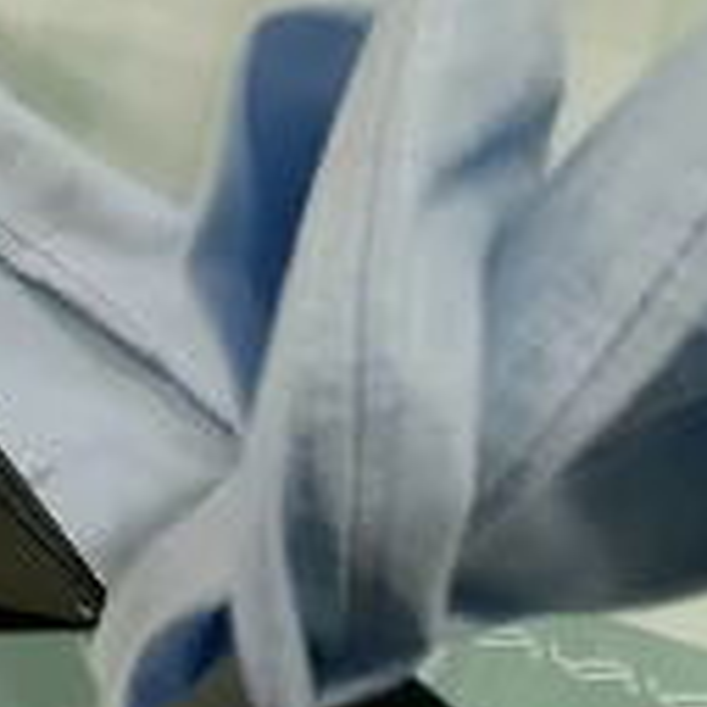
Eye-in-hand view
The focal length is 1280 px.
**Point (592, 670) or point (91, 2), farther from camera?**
point (91, 2)

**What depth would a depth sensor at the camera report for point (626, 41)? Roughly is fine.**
47 cm

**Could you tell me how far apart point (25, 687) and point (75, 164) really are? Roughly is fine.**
20 cm

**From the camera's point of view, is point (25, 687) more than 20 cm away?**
yes

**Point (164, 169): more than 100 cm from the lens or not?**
no

